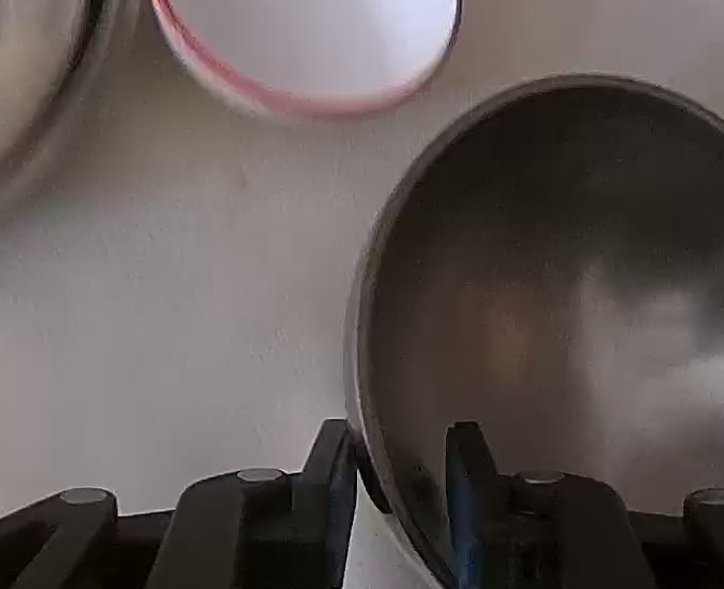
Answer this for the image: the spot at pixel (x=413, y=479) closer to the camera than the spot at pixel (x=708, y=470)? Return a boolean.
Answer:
True
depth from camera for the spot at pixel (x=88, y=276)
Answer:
8.1 inches.
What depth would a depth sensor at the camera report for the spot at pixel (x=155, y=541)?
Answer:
3.6 inches.
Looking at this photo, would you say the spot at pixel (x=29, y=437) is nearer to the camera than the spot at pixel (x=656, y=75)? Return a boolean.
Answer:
True
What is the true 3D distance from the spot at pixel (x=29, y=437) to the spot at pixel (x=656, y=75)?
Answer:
10.4 inches.
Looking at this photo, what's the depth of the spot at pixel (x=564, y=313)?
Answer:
7.1 inches.
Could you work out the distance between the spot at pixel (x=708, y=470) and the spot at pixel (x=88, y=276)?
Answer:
6.5 inches.
